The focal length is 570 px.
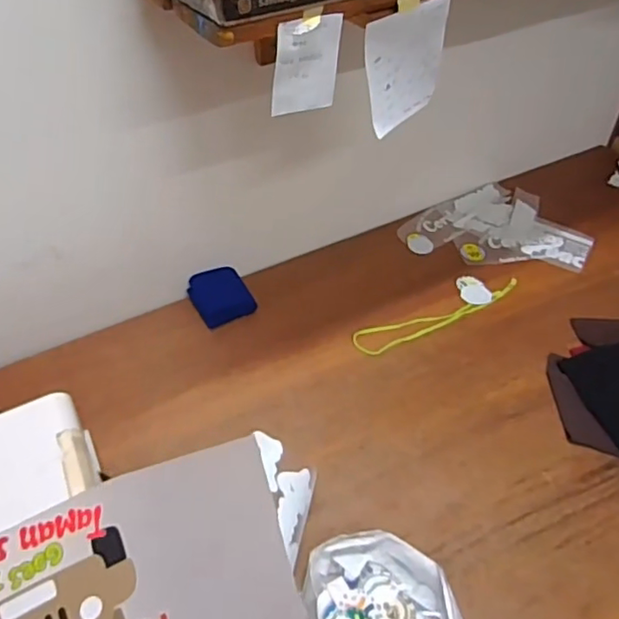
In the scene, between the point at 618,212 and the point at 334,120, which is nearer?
the point at 334,120

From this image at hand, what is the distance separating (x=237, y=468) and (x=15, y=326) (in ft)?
2.925

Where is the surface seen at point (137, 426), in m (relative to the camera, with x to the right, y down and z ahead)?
(-0.292, 0.195, 0.975)

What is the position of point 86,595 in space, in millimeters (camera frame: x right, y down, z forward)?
(-112, 140, 296)

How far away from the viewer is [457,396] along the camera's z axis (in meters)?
1.043

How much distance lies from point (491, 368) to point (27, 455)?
0.780 m

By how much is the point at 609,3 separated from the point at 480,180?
491mm

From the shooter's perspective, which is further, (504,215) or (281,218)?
(504,215)

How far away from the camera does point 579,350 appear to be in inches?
44.49

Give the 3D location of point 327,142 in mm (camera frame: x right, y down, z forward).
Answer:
(37, -358, 1198)

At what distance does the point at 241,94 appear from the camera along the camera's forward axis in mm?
1041

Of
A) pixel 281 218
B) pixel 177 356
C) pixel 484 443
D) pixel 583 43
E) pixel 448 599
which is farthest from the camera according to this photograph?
pixel 583 43

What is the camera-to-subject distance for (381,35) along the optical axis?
620mm

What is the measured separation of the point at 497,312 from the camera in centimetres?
118.7

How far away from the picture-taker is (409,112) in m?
0.729

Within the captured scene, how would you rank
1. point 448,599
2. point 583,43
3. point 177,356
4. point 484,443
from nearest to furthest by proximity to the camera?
1. point 448,599
2. point 484,443
3. point 177,356
4. point 583,43

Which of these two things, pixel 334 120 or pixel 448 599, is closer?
pixel 448 599

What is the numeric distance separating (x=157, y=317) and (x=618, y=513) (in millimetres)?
838

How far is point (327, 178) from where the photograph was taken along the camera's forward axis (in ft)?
4.059

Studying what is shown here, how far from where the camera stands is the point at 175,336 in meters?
1.131

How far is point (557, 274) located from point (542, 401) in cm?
34.6

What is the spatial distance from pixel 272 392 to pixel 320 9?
673mm

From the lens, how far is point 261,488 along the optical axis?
32.6 cm
